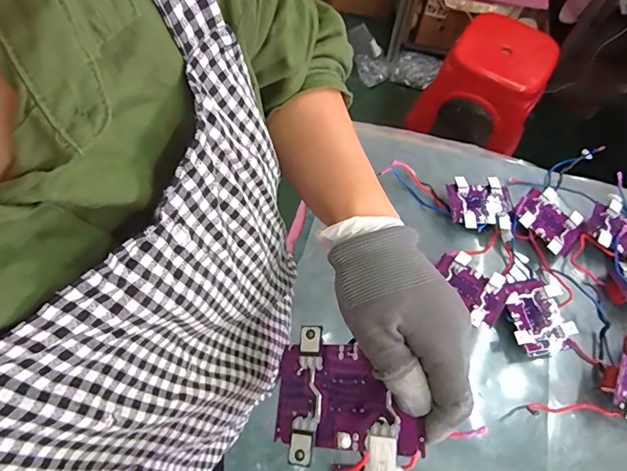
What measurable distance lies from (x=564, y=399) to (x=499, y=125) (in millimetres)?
985

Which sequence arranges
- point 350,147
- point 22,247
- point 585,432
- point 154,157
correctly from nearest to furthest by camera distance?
point 22,247 < point 154,157 < point 350,147 < point 585,432

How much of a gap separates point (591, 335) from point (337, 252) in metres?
0.51

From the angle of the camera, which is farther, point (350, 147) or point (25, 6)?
point (350, 147)

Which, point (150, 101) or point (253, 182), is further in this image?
point (253, 182)

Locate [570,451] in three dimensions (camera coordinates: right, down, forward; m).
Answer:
(0.313, 0.263, 0.540)

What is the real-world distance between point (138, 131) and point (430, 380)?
0.661 feet

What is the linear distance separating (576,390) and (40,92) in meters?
0.65

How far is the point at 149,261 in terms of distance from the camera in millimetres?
191

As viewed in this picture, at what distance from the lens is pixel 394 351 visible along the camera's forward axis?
25.2 centimetres

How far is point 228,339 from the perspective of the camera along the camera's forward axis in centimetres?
29.3

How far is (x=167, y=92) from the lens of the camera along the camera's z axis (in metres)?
0.19

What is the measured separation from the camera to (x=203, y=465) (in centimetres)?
32.3

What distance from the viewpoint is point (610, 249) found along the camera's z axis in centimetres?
63.7

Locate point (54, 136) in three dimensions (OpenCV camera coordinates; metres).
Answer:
(-0.084, -0.032, 0.144)

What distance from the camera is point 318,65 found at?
1.134ft

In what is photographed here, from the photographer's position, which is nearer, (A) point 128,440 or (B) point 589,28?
(A) point 128,440

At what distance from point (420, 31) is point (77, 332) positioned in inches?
72.18

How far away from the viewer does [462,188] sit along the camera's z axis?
66.1cm

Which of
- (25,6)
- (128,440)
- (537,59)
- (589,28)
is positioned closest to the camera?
(25,6)

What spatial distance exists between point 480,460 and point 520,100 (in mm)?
1104

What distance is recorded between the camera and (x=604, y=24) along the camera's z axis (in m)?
1.45

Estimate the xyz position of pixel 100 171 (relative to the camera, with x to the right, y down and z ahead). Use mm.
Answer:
(-83, -25, 173)
